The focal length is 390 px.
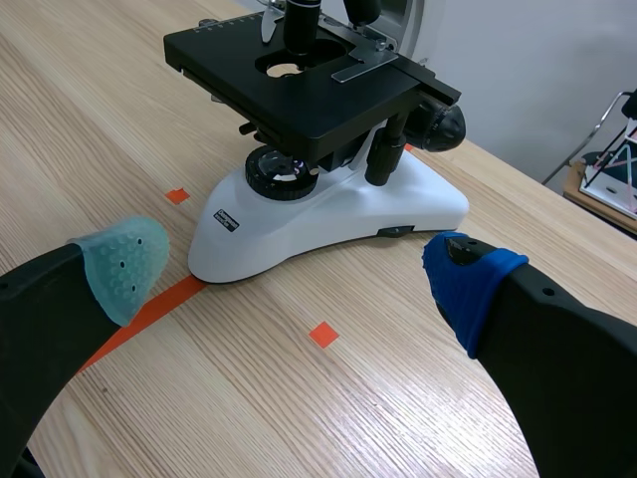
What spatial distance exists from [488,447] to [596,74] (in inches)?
52.03

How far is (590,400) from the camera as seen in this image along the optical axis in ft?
0.224

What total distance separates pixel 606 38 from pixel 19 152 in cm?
142.8

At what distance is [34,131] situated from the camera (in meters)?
0.436

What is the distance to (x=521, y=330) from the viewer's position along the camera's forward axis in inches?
3.36

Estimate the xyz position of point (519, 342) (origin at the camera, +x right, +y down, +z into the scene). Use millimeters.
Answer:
(43, 24, 86)

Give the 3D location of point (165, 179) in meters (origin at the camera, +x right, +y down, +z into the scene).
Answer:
(-0.173, -0.062, 0.423)

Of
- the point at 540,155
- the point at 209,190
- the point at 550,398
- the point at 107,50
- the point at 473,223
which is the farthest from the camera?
the point at 540,155

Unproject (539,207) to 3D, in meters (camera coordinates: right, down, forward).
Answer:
(0.283, -0.039, 0.509)

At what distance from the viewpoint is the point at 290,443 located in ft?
0.921

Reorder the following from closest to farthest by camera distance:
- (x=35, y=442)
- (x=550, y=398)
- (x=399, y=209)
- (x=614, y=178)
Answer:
(x=550, y=398)
(x=35, y=442)
(x=399, y=209)
(x=614, y=178)

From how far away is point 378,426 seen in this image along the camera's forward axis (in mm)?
299

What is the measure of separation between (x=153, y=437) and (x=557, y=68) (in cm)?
140.9

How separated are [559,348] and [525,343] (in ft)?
0.034

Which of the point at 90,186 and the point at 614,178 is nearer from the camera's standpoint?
the point at 90,186

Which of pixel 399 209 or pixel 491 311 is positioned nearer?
pixel 491 311

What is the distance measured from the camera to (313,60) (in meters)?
0.282

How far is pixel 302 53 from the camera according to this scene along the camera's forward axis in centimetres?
27.0

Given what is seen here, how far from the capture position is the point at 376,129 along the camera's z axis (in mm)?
320

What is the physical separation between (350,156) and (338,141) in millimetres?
125

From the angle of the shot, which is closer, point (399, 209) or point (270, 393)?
point (270, 393)

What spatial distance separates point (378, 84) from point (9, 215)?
1.175ft

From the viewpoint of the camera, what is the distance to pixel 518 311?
0.283ft
